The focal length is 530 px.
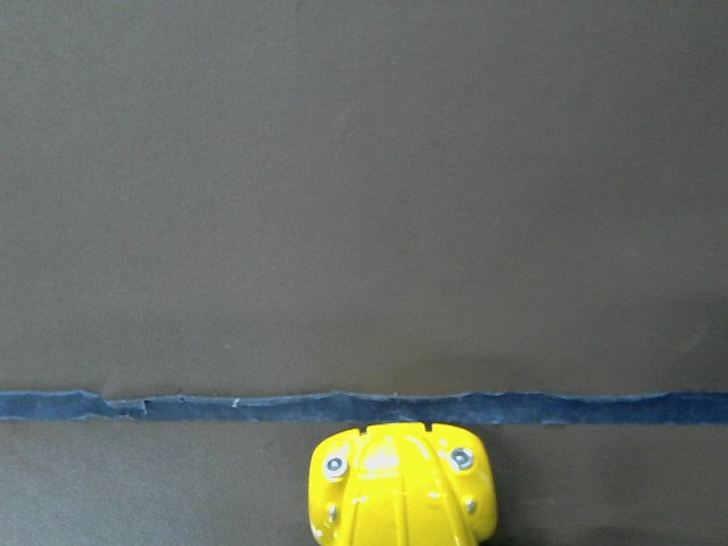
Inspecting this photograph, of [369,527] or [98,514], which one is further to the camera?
[98,514]

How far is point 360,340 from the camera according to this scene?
5.65 inches

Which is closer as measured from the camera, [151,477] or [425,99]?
[425,99]

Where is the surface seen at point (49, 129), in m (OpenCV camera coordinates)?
(-0.081, -0.038, 0.135)

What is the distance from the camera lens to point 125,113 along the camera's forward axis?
5.26 inches

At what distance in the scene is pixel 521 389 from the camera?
0.474ft

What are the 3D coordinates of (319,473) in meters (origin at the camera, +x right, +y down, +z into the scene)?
(-0.011, 0.050, 0.133)

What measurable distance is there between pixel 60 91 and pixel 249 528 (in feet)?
0.431

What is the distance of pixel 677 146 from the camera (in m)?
0.129

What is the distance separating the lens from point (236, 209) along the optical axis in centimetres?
13.8

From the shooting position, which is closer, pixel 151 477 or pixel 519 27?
pixel 519 27

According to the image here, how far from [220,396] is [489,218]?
88mm

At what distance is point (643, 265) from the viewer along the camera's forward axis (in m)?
0.136

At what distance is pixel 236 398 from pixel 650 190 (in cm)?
12.2

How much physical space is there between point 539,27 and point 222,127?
0.265ft

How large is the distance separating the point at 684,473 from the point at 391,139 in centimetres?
12.3

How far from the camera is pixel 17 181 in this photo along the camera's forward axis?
0.455ft

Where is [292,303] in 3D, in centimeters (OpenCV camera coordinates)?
(-1.9, 0.7, 14.2)

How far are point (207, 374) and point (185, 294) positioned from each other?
0.077ft

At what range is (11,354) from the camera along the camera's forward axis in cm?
14.9

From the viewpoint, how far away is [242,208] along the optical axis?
137 millimetres
